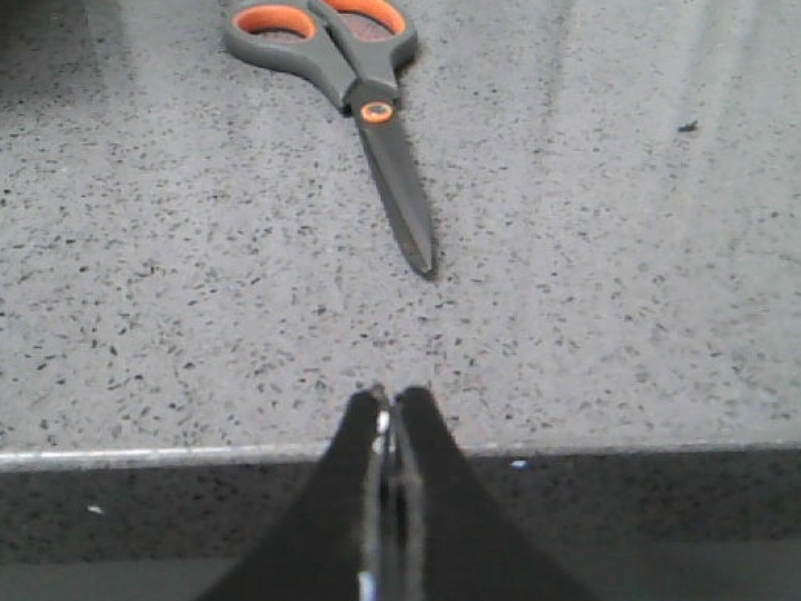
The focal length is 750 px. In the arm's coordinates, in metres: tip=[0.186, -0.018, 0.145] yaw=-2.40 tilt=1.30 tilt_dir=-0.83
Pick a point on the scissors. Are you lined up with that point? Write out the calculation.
Scissors: at (361, 91)
Spot straight below the gripper: (398, 577)
Offset right in the image ≈ -0.007 m
Offset up in the image ≈ 0.182 m
Image right, in the arm's axes = (cos(yaw), sin(yaw)) = (cos(-2.40), sin(-2.40)) = (-0.737, -0.675)
Image up, in the arm's axes = (-sin(yaw), cos(yaw)) = (0.675, -0.737)
Move = offset right × image right + offset up × image up = -0.007 × (-0.737, -0.675) + 0.182 × (0.675, -0.737) = (0.128, -0.129) m
Goal = tip + move = (0.186, -0.018) + (0.128, -0.129) = (0.314, -0.147) m
Length of the move = √(0.128² + (-0.129)²) = 0.182 m
Lined up (within 0.02 m)? 0.182 ≥ 0.02, so no
